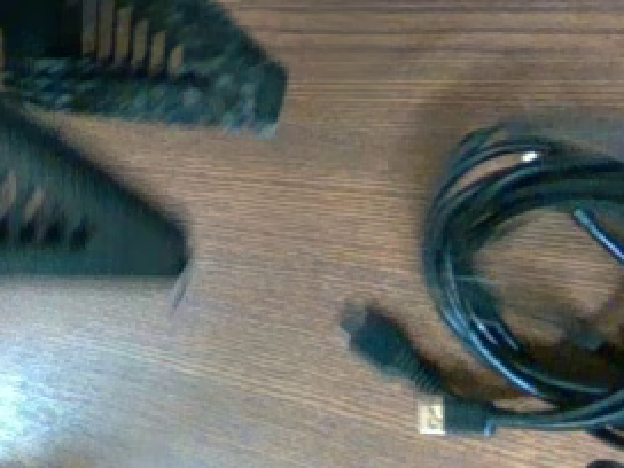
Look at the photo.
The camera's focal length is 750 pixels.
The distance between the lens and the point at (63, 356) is 16.8 inches.
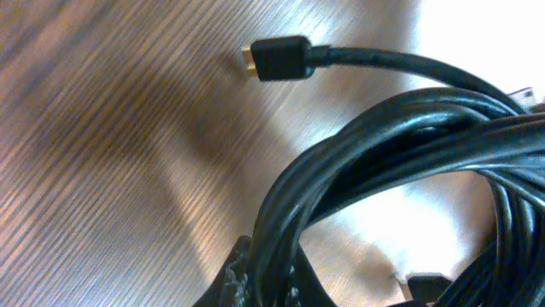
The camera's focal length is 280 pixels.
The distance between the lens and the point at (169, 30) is 3.9 inches.
